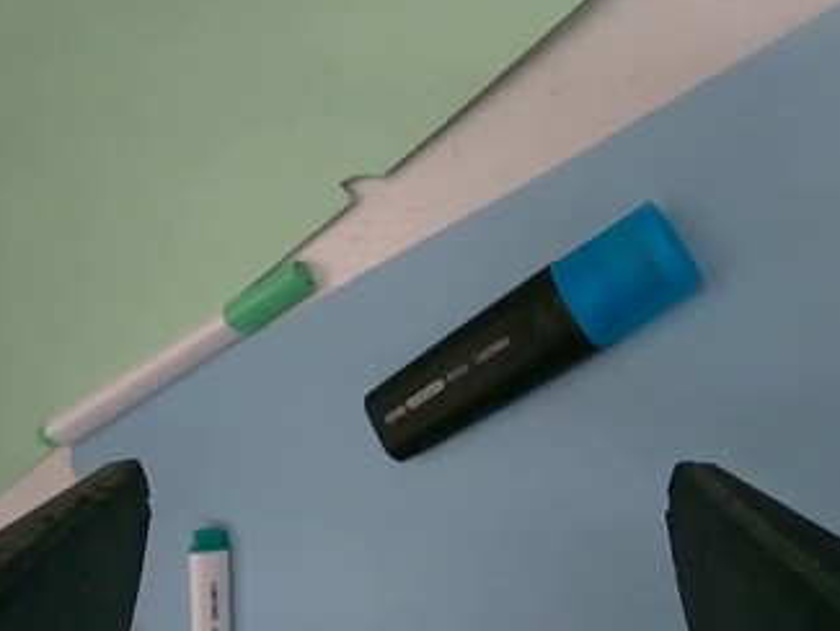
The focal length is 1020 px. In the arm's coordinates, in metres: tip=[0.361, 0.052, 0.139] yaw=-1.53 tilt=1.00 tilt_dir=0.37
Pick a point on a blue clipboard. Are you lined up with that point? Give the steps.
Blue clipboard: pixel (820, 482)
Going straight down, the gripper lands at: (646, 451)
Gap right in the picture ~ 0.046 m
Gap up in the picture ~ -0.007 m
Picture right, in the arm's axes = (cos(yaw), sin(yaw)) = (cos(-1.53), sin(-1.53)) = (0.041, -0.999)
Picture up, in the arm's axes = (-sin(yaw), cos(yaw)) = (0.999, 0.041)
Move = gap right * picture right + gap up * picture up = 0.046 * (0.041, -0.999) + (-0.007) * (0.999, 0.041) = (-0.005, -0.046) m
Goal = tip + move = (0.361, 0.052) + (-0.005, -0.046) = (0.356, 0.006) m
Length of the move = sqrt((-0.005)**2 + (-0.046)**2) = 0.046 m
Lined up (within 0.02 m)? 0.046 >= 0.02, so no
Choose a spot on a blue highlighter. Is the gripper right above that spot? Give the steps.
Blue highlighter: pixel (533, 332)
Going straight down, the gripper lands at: (646, 451)
Gap right in the picture ~ -0.025 m
Gap up in the picture ~ 0.033 m
Picture right, in the arm's axes = (cos(yaw), sin(yaw)) = (cos(-1.53), sin(-1.53)) = (0.041, -0.999)
Picture up, in the arm's axes = (-sin(yaw), cos(yaw)) = (0.999, 0.041)
Move = gap right * picture right + gap up * picture up = -0.025 * (0.041, -0.999) + 0.033 * (0.999, 0.041) = (0.032, 0.026) m
Goal = tip + move = (0.361, 0.052) + (0.032, 0.026) = (0.393, 0.078) m
Length of the move = sqrt(0.032**2 + 0.026**2) = 0.041 m
Lined up (within 0.02 m)? 0.041 >= 0.02, so no
